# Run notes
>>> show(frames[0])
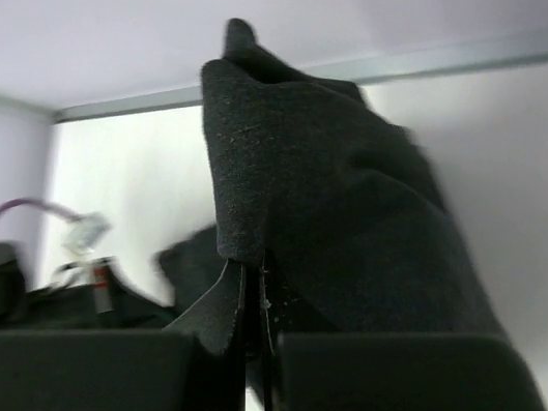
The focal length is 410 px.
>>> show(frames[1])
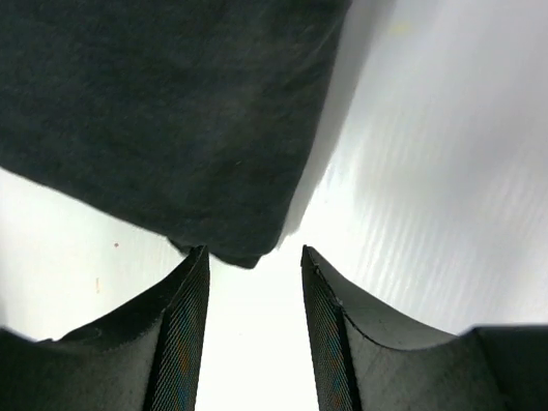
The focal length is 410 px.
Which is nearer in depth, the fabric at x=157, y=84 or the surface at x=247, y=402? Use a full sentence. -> Looking at the fabric at x=157, y=84 and the surface at x=247, y=402, the camera sits closer to the fabric at x=157, y=84.
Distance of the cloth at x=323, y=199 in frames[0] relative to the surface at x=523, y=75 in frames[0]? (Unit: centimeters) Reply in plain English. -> Straight-line distance, the surface at x=523, y=75 in frames[0] to the cloth at x=323, y=199 in frames[0]: 29.7 centimeters.
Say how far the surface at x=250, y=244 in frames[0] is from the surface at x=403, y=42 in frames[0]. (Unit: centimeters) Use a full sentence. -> A straight line from the surface at x=250, y=244 in frames[0] to the surface at x=403, y=42 in frames[0] would be 34.8 centimeters long.
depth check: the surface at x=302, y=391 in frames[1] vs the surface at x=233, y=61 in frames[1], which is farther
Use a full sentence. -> Seen from the camera, of the surface at x=302, y=391 in frames[1] and the surface at x=233, y=61 in frames[1] the further one is the surface at x=302, y=391 in frames[1].
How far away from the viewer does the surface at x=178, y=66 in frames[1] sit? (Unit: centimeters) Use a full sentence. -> The depth of the surface at x=178, y=66 in frames[1] is 20.9 centimeters.
